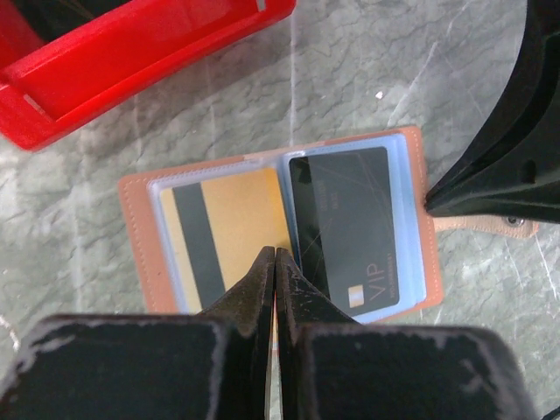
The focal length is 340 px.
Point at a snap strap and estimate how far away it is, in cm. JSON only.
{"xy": [491, 226], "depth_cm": 20.0}
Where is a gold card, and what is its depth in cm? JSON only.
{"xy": [219, 232], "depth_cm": 16.0}
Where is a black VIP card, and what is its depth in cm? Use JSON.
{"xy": [350, 232], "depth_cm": 17.4}
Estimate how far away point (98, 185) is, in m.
0.156
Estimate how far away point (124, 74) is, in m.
0.123
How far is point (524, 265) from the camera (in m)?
0.222
